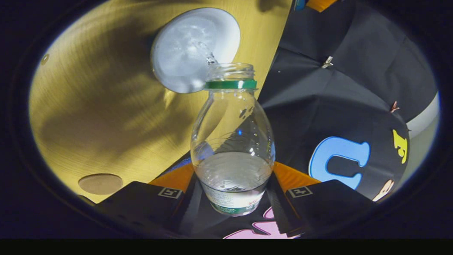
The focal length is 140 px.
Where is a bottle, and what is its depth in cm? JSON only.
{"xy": [231, 140], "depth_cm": 8.7}
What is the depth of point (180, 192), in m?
0.075
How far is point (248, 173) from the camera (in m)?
0.090
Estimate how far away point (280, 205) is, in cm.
7.1
